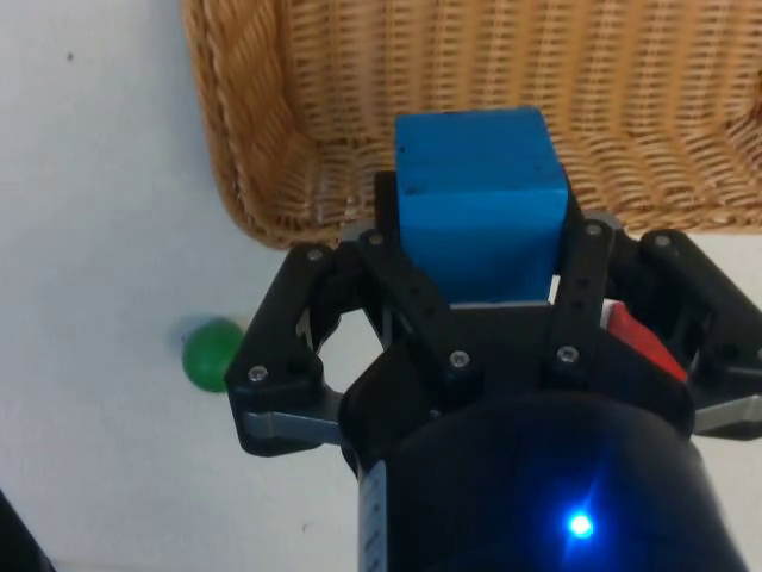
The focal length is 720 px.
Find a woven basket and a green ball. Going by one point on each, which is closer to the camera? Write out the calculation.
Woven basket: at (644, 86), depth ~ 36.0 cm
Green ball: at (210, 348), depth ~ 43.2 cm
Compare the depths: 36.0 < 43.2
Answer: woven basket
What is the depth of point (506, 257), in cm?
19.2
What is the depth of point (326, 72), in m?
0.35
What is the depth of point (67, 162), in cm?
38.7
